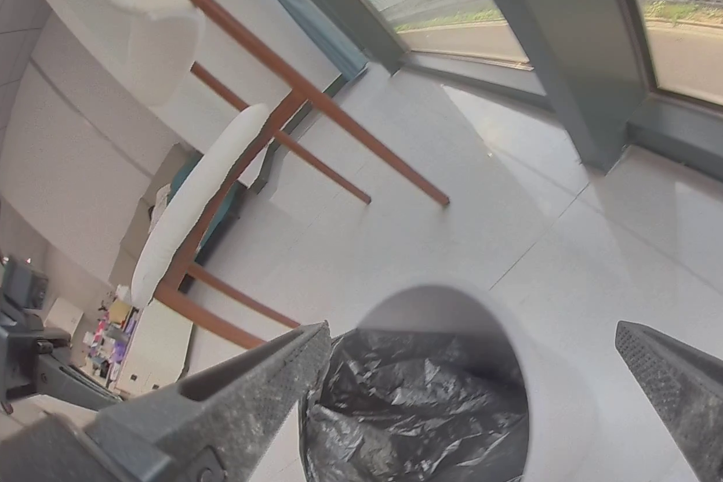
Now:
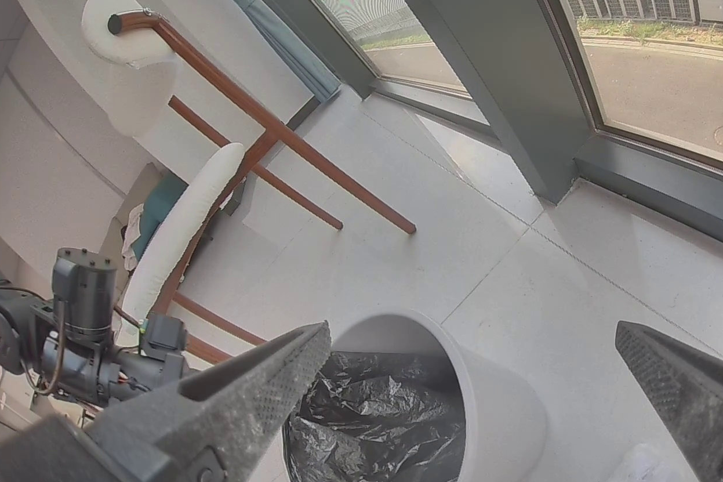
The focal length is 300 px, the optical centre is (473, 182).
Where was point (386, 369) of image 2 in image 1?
[421, 351]
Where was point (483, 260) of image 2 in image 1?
[525, 233]
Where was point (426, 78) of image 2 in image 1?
[460, 49]
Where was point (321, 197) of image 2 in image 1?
[349, 172]
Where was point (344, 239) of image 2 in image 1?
[372, 214]
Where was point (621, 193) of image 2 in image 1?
[679, 161]
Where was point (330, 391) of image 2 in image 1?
[356, 376]
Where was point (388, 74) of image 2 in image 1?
[418, 48]
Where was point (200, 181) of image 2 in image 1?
[219, 144]
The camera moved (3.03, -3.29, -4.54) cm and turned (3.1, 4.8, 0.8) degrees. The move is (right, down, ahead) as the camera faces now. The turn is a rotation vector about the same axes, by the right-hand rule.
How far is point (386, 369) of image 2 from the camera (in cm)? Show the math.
Same point in image 1: (421, 351)
Lens distortion: too large to triangulate
Depth by eye ≈ 30.6 cm
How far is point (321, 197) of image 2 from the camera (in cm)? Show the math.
Same point in image 1: (349, 172)
Lens distortion: too large to triangulate
Depth by eye ≈ 114.9 cm
